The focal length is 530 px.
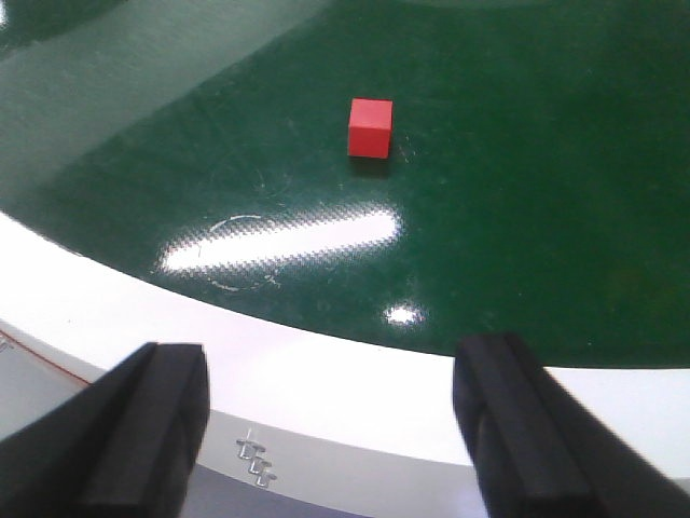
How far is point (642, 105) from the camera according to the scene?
1.629ft

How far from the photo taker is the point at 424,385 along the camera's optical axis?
300 millimetres

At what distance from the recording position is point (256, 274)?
15.31 inches

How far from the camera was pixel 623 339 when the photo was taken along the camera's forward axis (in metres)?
0.358

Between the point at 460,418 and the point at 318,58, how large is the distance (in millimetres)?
485

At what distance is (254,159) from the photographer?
45.7 cm

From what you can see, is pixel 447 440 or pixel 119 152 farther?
pixel 119 152

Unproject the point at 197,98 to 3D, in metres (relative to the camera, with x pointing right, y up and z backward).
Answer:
(-0.129, 0.129, -0.505)

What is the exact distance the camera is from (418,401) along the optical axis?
0.294 meters

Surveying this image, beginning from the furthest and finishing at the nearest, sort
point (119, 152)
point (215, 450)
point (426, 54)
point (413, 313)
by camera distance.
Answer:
1. point (426, 54)
2. point (119, 152)
3. point (413, 313)
4. point (215, 450)

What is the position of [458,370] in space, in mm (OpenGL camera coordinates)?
(25, -27, -106)

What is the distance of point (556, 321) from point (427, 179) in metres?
0.149

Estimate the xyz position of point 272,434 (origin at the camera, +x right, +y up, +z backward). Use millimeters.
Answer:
(-34, -108, -291)

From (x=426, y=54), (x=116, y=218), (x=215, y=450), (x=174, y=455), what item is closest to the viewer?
(x=174, y=455)

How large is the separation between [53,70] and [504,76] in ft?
1.455

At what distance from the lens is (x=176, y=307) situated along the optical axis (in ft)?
1.087

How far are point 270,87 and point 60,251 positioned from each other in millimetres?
251

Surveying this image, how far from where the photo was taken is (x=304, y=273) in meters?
0.389

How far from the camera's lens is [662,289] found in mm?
379

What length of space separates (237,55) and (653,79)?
0.408 meters

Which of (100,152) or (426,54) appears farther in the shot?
(426,54)

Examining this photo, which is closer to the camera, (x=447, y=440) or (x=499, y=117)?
(x=447, y=440)

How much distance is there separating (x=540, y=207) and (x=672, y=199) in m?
0.106
